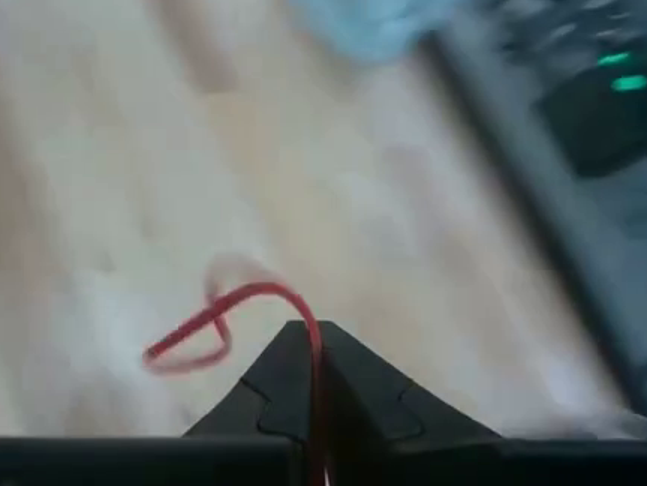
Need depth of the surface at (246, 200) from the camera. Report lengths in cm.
~23.7 centimeters
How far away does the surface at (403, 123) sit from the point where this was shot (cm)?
~33.7 centimeters
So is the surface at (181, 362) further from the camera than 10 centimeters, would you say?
yes
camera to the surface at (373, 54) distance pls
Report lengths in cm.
~34.5 centimeters
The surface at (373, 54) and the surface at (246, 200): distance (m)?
~0.169 meters
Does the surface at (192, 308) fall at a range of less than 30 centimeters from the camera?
yes
